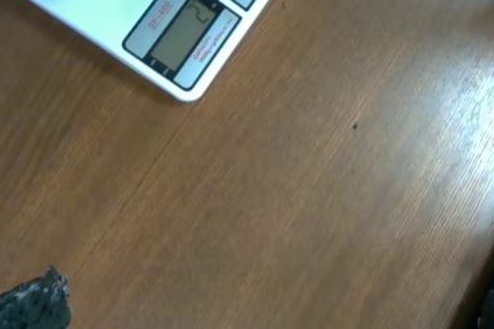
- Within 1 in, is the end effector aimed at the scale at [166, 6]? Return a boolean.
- false
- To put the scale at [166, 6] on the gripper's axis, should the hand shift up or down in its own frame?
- Go up.
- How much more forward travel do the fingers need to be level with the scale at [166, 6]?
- That'd be 25.0 cm.
